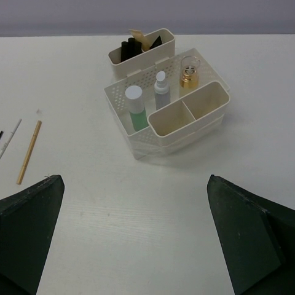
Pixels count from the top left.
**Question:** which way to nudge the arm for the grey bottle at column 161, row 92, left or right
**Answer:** In the photo, the grey bottle at column 161, row 92 is found to the right of the gripper.

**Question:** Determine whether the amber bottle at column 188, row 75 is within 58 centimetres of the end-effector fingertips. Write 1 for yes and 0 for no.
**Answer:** 1

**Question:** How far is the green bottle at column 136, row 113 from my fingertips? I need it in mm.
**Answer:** The separation between the fingertips and the green bottle at column 136, row 113 measures 310 millimetres.

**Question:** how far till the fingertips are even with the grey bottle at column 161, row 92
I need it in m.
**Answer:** The approach-axis offset between the TCP and the grey bottle at column 161, row 92 is 0.293 metres.

